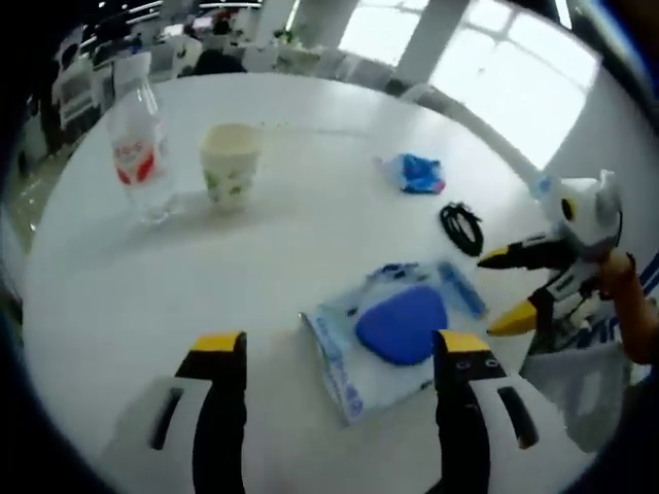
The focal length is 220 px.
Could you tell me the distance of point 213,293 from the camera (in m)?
0.164

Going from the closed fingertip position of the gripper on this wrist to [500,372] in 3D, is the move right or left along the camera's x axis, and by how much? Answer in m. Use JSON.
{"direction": "right", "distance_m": 0.066}

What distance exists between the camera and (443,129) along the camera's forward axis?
0.929 metres

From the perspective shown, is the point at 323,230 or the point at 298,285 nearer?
the point at 298,285

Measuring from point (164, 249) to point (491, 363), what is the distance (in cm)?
26.2

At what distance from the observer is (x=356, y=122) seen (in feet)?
1.675

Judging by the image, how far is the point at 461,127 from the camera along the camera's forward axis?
1409 millimetres

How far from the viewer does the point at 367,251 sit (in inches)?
9.86

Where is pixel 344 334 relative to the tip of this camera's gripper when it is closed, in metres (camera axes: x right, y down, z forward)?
(0.007, 0.028, 0.049)

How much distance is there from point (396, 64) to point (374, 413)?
3.432 meters

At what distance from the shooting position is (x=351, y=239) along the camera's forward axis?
0.834ft

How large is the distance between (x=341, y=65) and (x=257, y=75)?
1893mm

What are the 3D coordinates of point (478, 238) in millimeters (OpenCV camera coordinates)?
(257, -6, 345)

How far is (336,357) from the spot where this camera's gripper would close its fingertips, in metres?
0.043

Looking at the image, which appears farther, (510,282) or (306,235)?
(510,282)

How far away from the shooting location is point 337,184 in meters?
0.312

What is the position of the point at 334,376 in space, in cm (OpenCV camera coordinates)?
(-0.3, 10.1, 14.1)

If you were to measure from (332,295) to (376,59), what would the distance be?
3.718 m

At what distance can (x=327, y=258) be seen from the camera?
227 millimetres

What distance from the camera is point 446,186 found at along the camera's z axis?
0.448 m

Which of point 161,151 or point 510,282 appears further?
point 510,282

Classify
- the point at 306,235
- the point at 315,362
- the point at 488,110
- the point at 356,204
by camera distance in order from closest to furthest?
the point at 315,362, the point at 306,235, the point at 356,204, the point at 488,110

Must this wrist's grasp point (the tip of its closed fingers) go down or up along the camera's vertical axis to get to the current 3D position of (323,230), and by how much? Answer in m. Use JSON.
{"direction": "up", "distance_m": 0.063}

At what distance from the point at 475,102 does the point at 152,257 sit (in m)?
2.761

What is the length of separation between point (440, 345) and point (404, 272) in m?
0.155

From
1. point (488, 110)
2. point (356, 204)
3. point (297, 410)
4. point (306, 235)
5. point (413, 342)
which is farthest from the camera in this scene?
point (488, 110)

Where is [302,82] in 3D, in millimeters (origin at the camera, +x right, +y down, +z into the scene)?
(-141, -612, 676)
